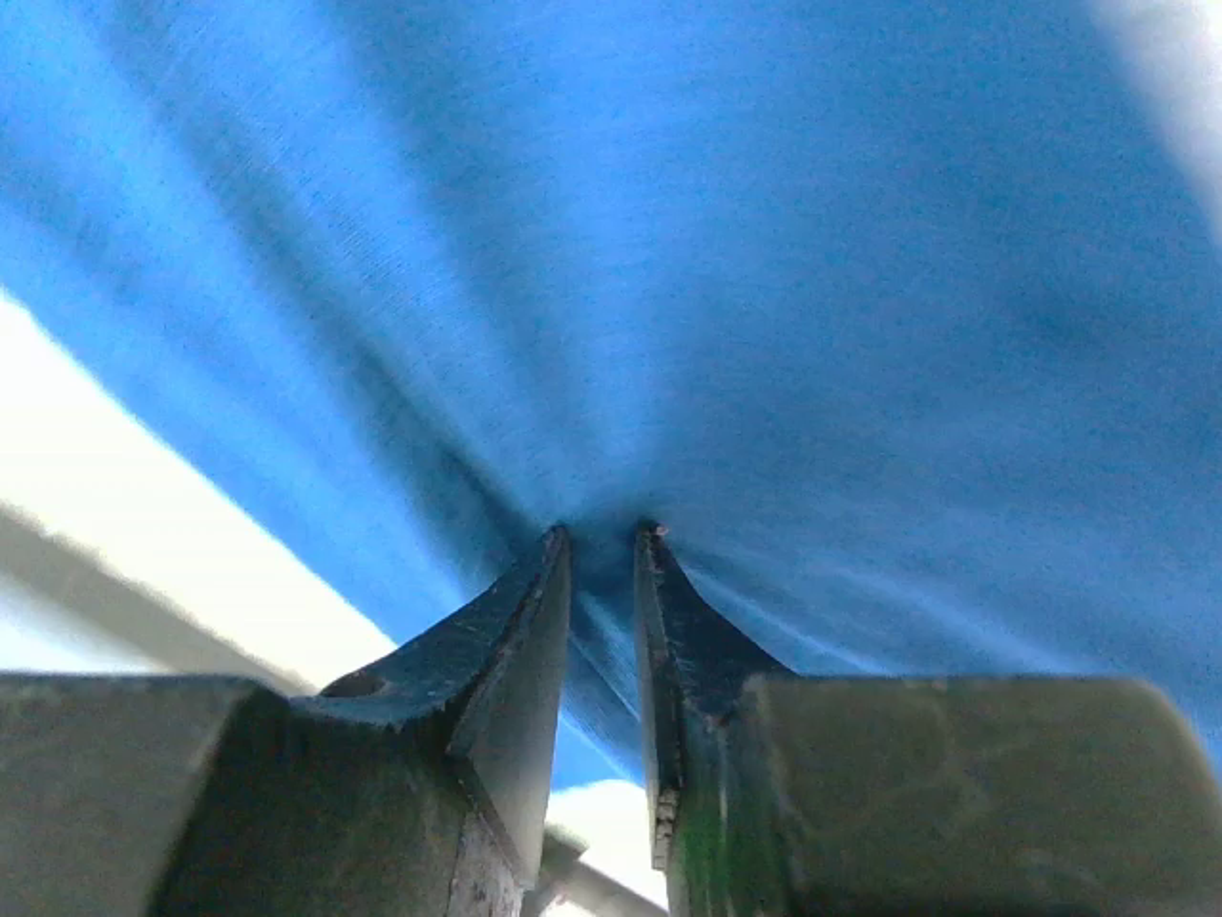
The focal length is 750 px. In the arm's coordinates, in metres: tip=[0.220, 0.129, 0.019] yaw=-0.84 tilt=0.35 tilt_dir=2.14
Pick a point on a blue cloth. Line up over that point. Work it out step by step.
Blue cloth: pixel (802, 249)
Spot straight below the gripper: (601, 544)
Offset right in the image ≈ 0.027 m
Offset up in the image ≈ 0.068 m
Image right, in the arm's axes = (cos(yaw), sin(yaw)) = (cos(-0.84), sin(-0.84)) = (0.667, -0.745)
Image up, in the arm's axes = (-sin(yaw), cos(yaw)) = (0.745, 0.667)
Move = offset right × image right + offset up × image up = 0.027 × (0.667, -0.745) + 0.068 × (0.745, 0.667) = (0.069, 0.025) m
New position = tip + move = (0.220, 0.129) + (0.069, 0.025) = (0.289, 0.154) m
Distance to move = √(0.069² + 0.025²) = 0.073 m
Lined up before the move (within 0.02 m)? 0.073 ≥ 0.02, so no
